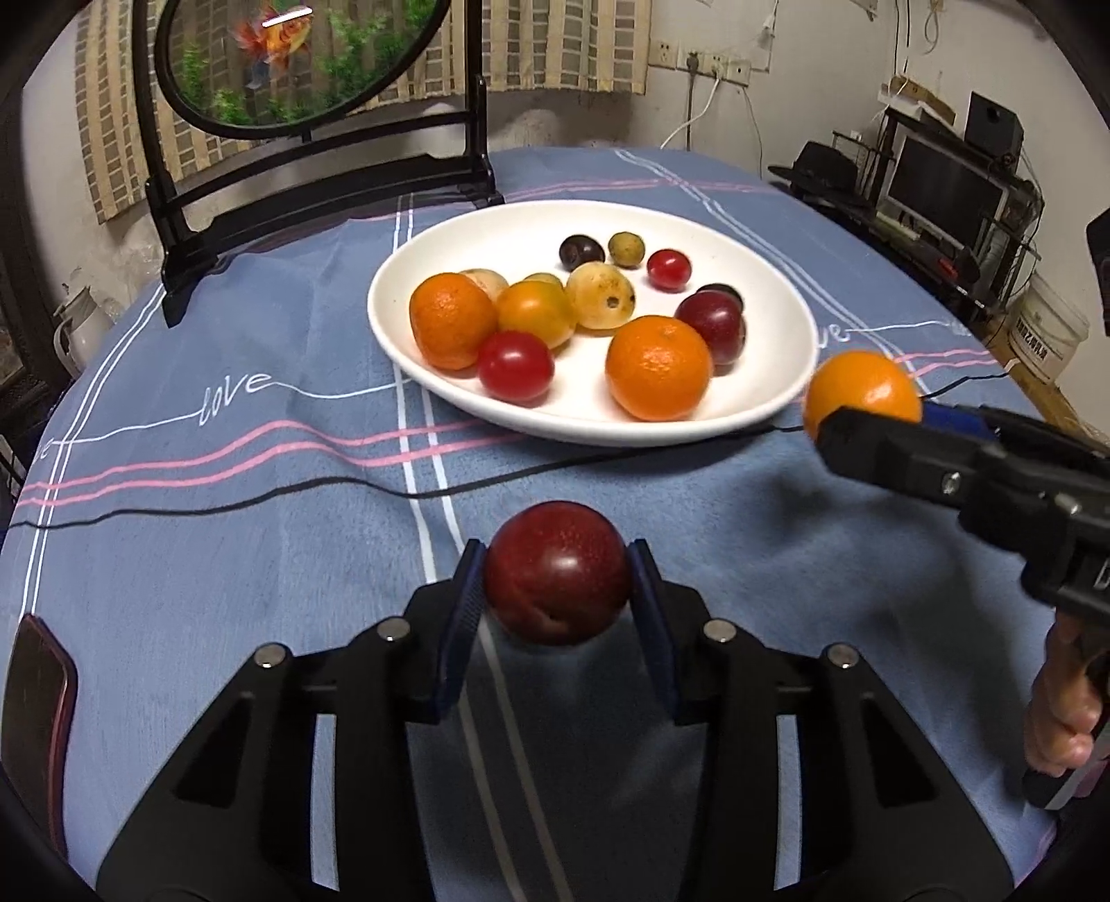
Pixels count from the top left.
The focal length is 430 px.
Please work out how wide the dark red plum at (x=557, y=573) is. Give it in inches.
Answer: 1.5 inches
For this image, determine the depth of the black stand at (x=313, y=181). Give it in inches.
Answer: 12.6 inches
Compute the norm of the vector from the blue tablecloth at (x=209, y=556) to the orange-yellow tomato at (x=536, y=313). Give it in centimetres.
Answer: 18.6 centimetres
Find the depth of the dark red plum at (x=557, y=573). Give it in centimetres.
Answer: 10.1 centimetres
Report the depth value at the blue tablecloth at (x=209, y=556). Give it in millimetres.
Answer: 136 millimetres
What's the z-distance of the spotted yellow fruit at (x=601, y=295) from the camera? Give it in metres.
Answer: 0.207 metres
